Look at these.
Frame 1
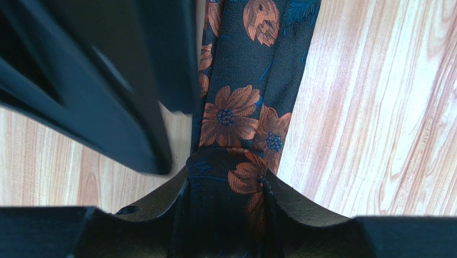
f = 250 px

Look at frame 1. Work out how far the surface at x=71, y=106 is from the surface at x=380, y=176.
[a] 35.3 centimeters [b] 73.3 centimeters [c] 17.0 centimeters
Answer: c
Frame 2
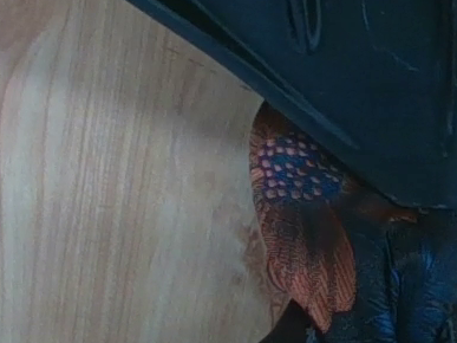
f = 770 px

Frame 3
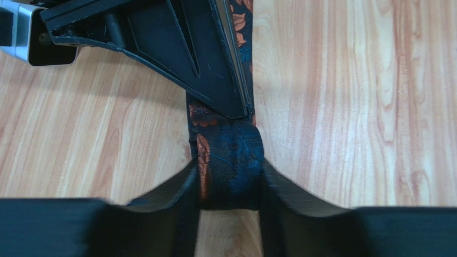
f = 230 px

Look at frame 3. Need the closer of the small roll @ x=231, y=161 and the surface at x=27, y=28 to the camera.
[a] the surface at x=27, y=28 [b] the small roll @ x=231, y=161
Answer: b
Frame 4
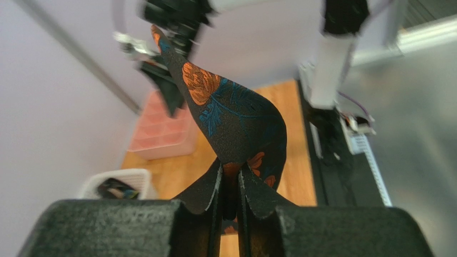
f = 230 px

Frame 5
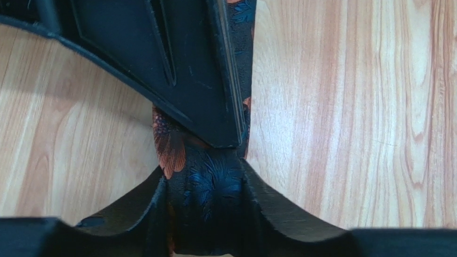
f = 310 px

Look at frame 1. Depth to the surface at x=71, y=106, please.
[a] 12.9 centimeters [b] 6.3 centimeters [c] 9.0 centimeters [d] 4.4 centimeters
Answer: b
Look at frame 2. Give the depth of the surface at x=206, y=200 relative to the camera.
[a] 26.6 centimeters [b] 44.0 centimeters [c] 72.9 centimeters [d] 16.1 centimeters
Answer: d
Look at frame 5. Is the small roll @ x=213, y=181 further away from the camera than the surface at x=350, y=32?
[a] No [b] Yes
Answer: a
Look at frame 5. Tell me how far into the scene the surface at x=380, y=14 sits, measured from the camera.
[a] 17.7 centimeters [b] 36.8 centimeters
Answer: a
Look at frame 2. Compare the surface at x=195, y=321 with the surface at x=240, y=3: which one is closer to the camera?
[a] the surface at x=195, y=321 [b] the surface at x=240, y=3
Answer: b
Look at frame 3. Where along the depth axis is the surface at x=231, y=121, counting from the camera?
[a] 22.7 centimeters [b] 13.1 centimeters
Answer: b
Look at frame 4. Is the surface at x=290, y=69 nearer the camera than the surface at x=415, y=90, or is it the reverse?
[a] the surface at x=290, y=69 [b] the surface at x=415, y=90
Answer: b
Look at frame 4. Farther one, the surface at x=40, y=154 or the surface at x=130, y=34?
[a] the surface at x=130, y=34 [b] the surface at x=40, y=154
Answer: a
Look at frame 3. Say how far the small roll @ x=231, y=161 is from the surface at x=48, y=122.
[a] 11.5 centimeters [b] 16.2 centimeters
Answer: b
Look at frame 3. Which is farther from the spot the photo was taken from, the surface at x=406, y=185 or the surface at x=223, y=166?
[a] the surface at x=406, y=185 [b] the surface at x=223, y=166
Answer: a
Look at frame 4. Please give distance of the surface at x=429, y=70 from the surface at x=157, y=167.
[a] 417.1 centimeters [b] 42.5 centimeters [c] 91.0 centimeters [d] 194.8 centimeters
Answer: c
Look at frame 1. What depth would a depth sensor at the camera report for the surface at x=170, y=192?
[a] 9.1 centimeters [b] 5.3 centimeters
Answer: a
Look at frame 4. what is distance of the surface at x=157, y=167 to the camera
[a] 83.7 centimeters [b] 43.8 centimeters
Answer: a
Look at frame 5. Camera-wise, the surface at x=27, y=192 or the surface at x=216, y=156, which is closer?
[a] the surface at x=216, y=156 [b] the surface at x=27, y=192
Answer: a
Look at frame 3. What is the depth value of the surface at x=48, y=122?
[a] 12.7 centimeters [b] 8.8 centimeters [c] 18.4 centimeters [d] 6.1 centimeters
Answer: c
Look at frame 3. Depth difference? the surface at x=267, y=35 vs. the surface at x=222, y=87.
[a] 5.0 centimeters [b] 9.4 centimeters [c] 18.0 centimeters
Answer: a
